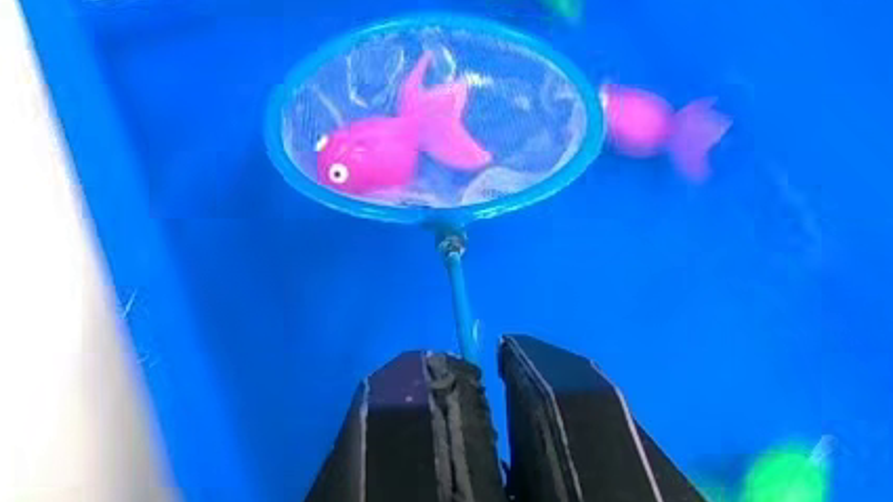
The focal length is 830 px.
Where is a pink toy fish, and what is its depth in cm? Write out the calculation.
Location: (368, 156)
Edges: (319, 155), (462, 107)
Size in pixels = √((462 - 319)² + (155 - 107)²) = 151 px
True size ≈ 3.6 cm
Distance = focal length × true size / size in pixels = 830 × 3.6 / 151 = 19.8 cm
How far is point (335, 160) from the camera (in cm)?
18.3
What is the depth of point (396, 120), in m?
0.191
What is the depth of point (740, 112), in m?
0.237
